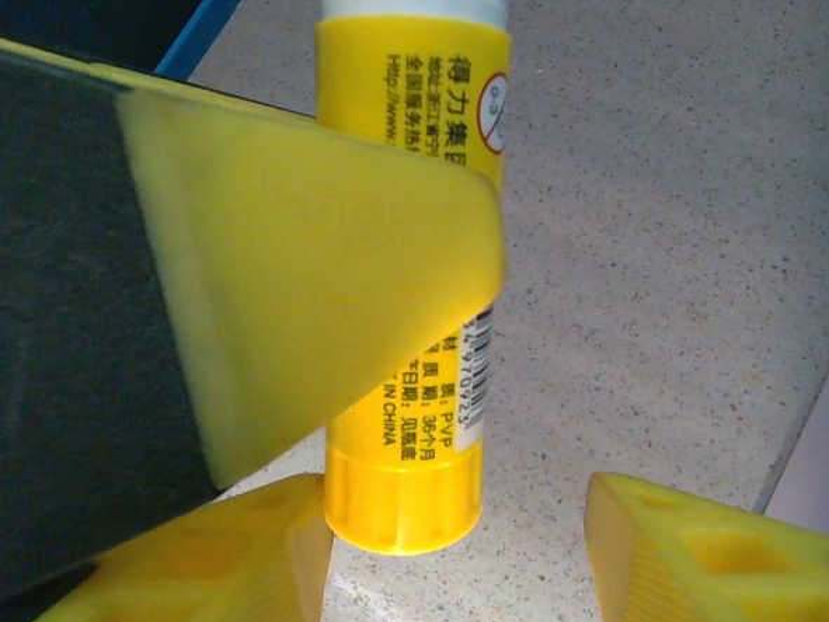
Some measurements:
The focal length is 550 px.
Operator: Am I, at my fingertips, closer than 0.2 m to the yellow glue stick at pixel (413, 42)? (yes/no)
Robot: Yes
